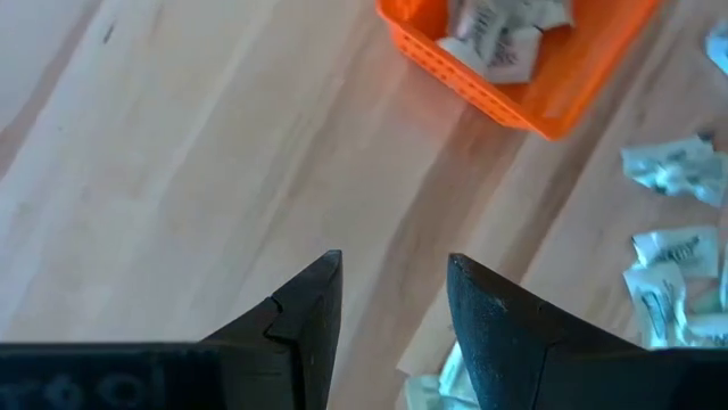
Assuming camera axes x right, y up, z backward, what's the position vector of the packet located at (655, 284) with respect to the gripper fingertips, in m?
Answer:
[0.176, -0.029, -0.125]
